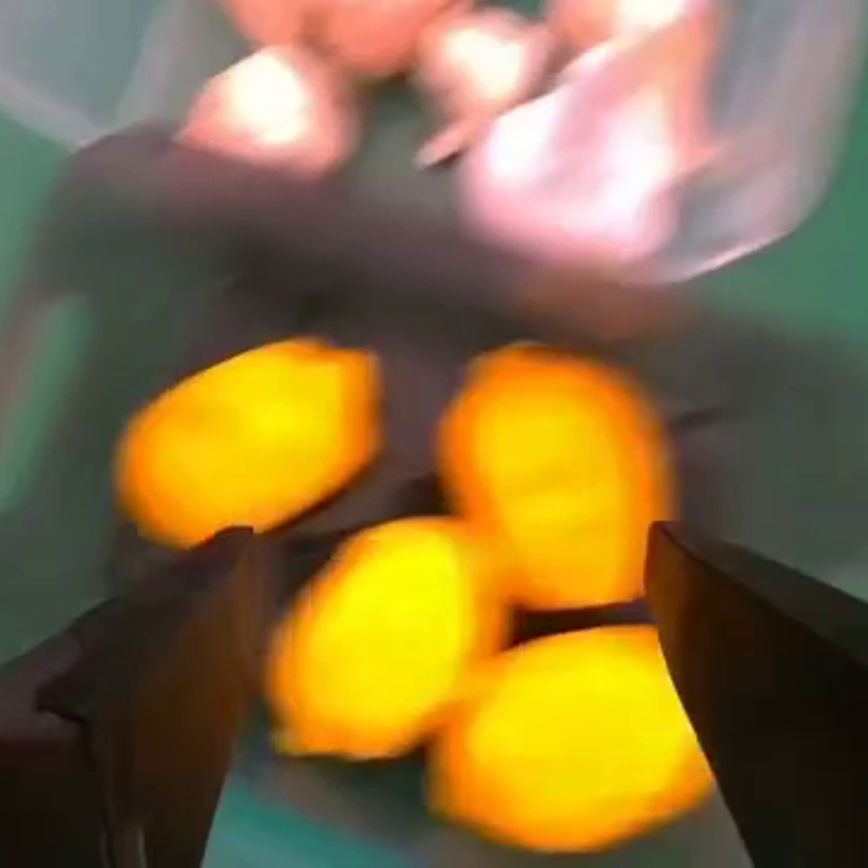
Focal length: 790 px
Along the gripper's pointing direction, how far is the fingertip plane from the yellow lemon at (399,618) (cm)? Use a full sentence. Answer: The remaining forward travel before the fingers are even with the yellow lemon at (399,618) is 7.8 centimetres.
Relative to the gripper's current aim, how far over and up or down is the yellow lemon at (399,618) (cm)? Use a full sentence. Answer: The horizontal and vertical correction to target the yellow lemon at (399,618) is 0.3 centimetres left and 6.0 centimetres down.
